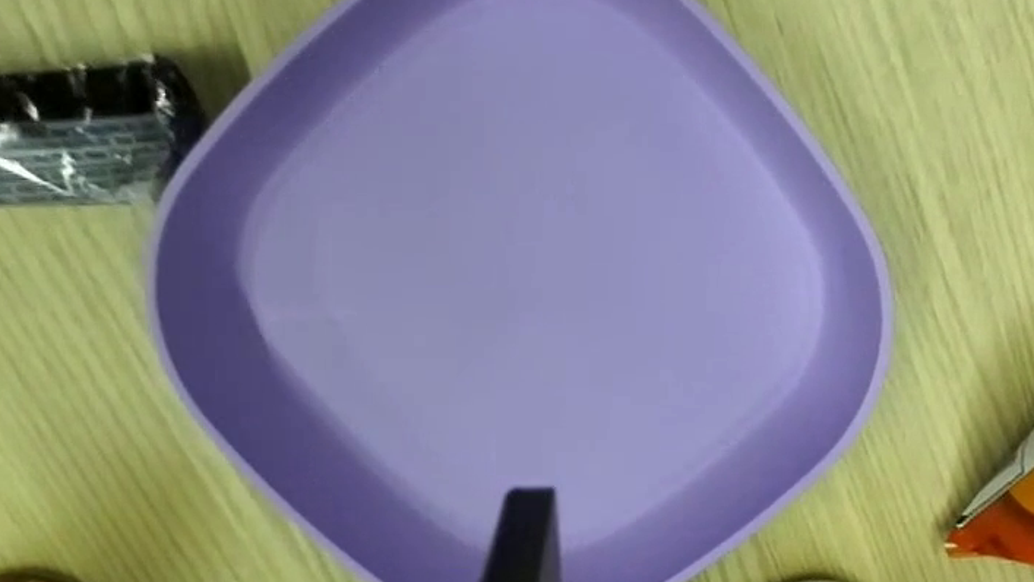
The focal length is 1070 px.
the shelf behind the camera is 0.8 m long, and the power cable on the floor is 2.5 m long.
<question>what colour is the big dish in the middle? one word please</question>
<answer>purple</answer>
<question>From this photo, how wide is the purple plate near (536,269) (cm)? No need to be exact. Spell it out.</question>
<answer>eighteen centimetres</answer>
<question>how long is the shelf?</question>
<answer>0.8 m</answer>
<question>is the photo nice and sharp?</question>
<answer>no, it's a bit soft and blurry</answer>
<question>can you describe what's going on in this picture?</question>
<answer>a big empty dish with rounded corners sits on a wood-grain surface, seen from above. there's a shiny wrapped item with a brick-like pattern on the left and part of a package at the lower right. a dark, narrow object pokes in from the bottom edge.</answer>
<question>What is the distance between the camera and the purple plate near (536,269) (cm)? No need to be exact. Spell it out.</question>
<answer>thirty-two centimetres</answer>
